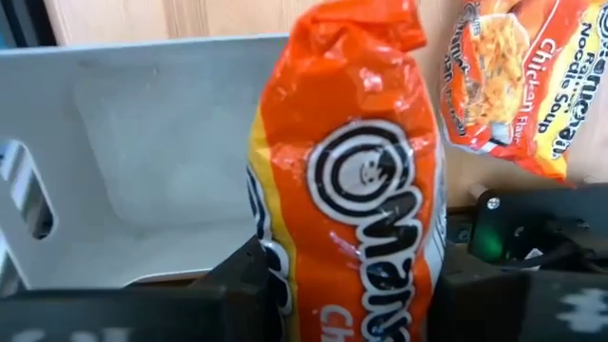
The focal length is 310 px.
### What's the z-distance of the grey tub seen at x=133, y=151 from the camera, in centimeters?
Approximately 21.5 cm.

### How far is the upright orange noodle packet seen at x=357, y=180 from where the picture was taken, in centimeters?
Looks like 5.8 cm.

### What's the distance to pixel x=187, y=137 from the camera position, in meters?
Around 0.214 m.

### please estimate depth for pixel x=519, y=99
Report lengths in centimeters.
About 19.8 cm.

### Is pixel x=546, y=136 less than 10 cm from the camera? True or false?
False

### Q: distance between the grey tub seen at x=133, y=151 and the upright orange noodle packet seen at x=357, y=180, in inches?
roughly 8.0 in

